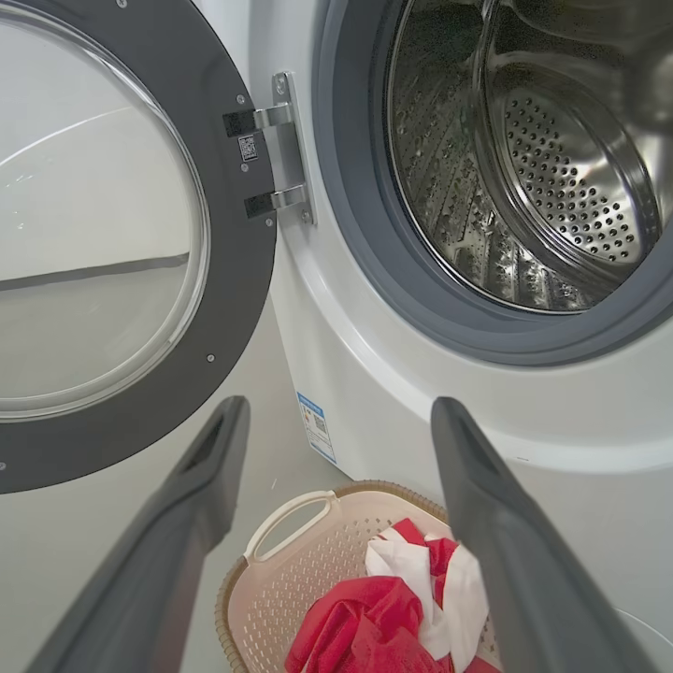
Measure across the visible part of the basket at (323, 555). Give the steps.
Real size ~ 22.7 cm
Opposite edges: (219, 640), (406, 488)
Apparent size = sqrt((406 - 219)**2 + (640 - 488)**2) = 241 px
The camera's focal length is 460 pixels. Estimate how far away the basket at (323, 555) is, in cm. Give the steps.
Depth = focal length * real size / apparent size = 460 * 22.7 / 241 = 43.3 cm
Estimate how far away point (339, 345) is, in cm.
51.6
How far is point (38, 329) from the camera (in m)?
0.414
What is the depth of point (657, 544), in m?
0.299
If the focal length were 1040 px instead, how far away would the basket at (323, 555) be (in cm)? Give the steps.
Depth = focal length * real size / apparent size = 1040 * 22.7 / 241 = 98.0 cm
